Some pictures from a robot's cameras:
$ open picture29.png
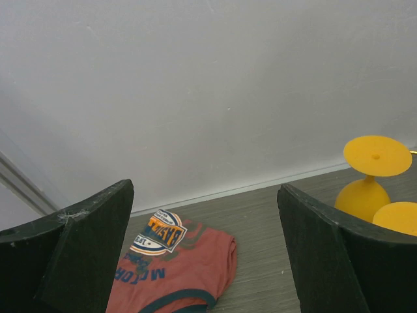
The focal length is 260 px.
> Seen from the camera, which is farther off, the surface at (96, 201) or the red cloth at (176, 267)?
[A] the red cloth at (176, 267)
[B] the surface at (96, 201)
A
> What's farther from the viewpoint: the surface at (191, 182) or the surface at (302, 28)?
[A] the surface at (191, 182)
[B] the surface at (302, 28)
A
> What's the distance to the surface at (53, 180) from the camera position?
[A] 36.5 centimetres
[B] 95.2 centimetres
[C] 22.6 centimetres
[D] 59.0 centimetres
D
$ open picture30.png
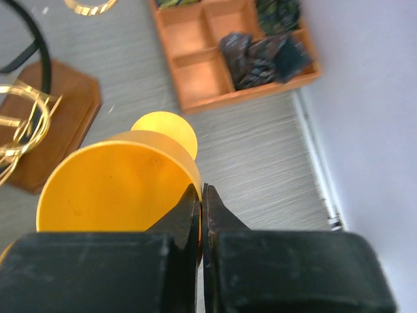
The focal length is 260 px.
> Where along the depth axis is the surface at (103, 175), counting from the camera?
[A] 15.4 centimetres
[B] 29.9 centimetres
A
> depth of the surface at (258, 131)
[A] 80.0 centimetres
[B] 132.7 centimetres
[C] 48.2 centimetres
C
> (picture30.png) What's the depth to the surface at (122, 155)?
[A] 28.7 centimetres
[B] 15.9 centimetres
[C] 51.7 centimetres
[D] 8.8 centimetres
B
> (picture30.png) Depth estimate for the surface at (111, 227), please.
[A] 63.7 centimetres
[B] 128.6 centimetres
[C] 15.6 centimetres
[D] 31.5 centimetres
C
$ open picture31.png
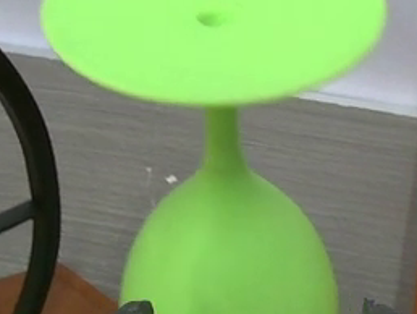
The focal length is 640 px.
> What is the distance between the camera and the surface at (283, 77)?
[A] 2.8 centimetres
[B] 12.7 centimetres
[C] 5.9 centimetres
B
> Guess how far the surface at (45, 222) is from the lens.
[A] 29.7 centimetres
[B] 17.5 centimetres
A
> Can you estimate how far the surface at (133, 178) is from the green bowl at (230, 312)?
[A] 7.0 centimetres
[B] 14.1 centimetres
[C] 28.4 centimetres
C
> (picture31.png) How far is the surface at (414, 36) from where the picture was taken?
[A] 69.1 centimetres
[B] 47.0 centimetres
B
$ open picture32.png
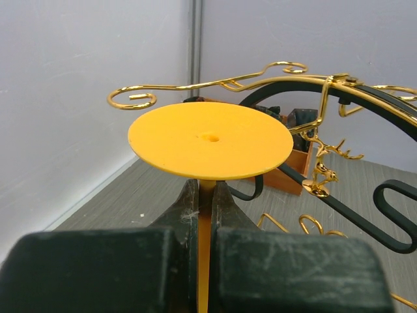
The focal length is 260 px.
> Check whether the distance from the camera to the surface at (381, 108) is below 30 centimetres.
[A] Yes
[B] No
A
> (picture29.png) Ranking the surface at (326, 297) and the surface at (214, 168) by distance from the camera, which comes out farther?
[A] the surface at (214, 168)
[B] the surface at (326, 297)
A
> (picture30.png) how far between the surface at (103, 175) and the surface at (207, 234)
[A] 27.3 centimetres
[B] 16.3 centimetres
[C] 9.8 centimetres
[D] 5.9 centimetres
C
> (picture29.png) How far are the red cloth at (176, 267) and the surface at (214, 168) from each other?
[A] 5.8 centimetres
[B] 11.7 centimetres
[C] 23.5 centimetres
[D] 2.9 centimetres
C
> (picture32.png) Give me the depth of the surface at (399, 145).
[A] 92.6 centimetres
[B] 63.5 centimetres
B
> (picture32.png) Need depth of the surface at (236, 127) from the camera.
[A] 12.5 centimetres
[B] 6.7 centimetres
A
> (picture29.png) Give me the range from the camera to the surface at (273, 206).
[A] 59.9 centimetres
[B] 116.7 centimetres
A
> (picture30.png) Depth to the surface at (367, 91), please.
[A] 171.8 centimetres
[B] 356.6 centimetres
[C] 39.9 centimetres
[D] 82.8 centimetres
C
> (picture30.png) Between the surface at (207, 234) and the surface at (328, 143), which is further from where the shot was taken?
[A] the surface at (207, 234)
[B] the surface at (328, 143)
B
